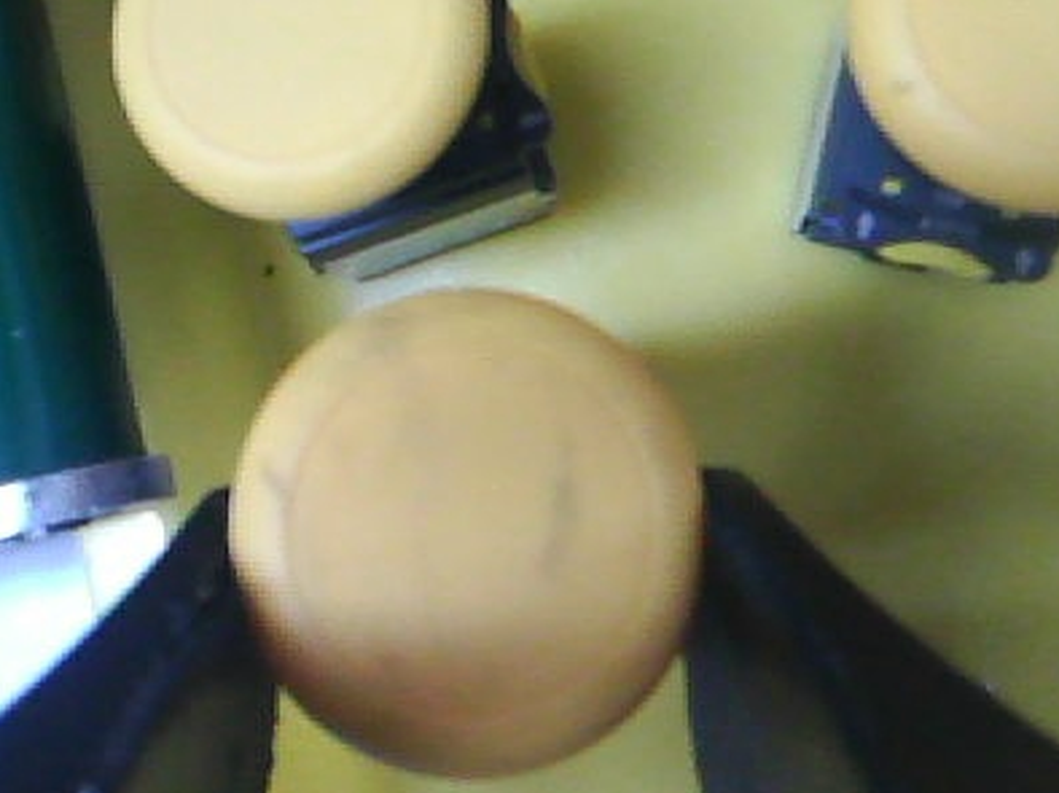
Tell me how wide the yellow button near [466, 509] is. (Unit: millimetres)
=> Roughly 35 mm.
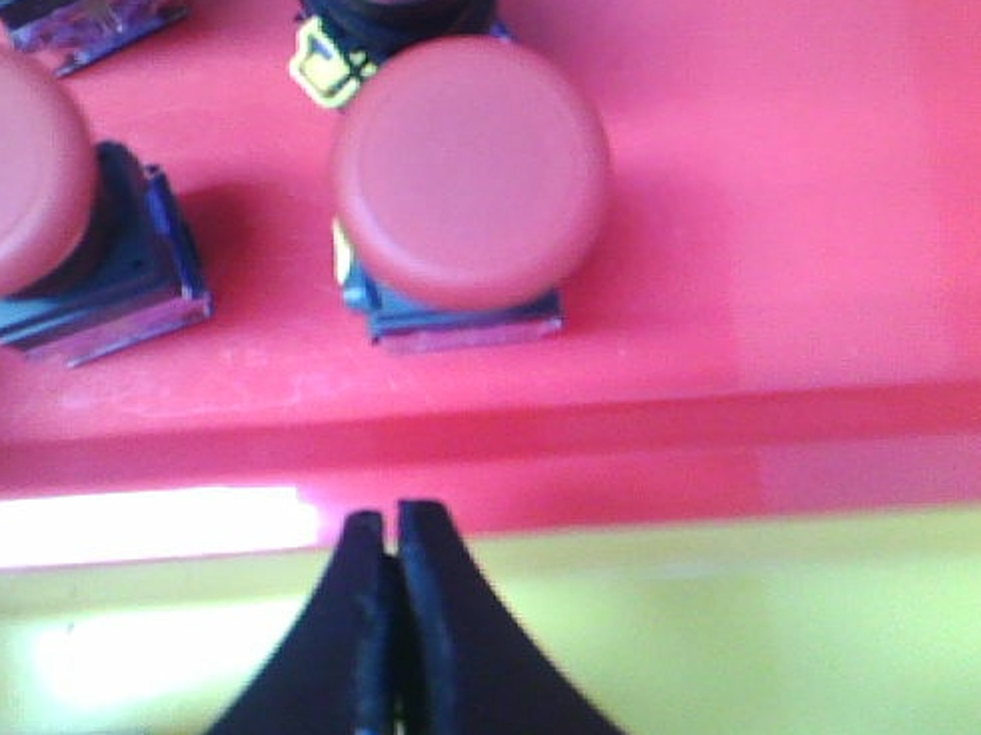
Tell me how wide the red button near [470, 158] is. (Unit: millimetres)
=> Roughly 37 mm.
